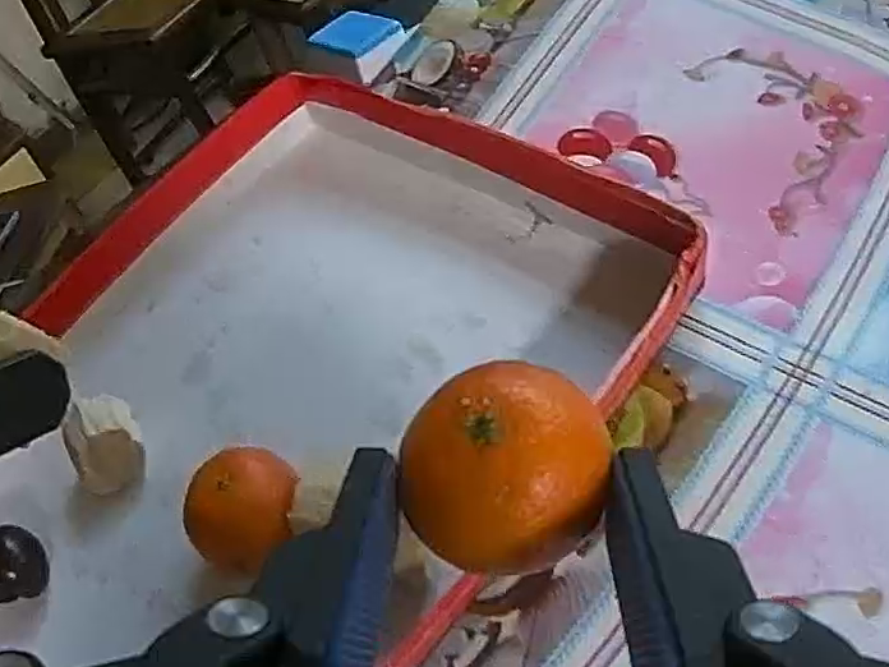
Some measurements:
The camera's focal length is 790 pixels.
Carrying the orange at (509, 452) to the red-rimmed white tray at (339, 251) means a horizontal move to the left in the frame.
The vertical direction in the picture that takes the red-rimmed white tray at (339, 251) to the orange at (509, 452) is down.
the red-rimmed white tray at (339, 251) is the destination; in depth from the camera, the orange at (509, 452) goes farther
